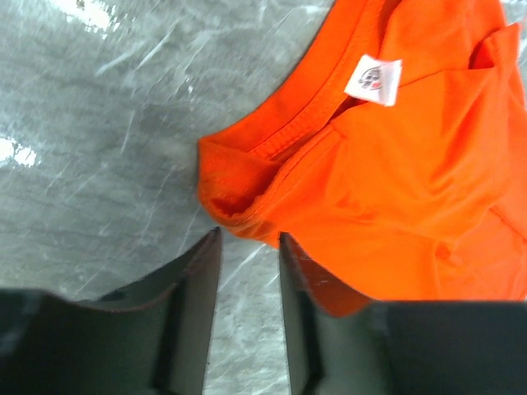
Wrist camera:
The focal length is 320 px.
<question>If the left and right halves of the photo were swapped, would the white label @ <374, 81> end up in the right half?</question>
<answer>no</answer>
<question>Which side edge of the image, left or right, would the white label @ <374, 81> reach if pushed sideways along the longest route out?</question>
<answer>left</answer>
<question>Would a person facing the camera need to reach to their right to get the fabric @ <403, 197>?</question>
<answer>no</answer>
